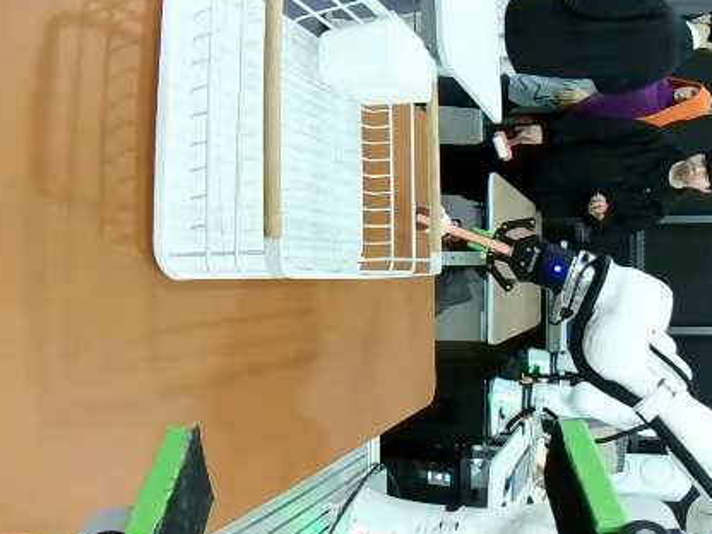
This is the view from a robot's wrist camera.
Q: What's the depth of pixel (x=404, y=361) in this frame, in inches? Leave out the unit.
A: 42.3
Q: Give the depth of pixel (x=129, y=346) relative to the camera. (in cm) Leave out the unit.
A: 48.6
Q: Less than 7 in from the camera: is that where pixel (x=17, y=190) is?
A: no
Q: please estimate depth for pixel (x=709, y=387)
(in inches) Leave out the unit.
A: 129.3
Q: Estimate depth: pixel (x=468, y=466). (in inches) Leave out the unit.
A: 77.7
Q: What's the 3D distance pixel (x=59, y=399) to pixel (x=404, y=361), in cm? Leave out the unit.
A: 73.0
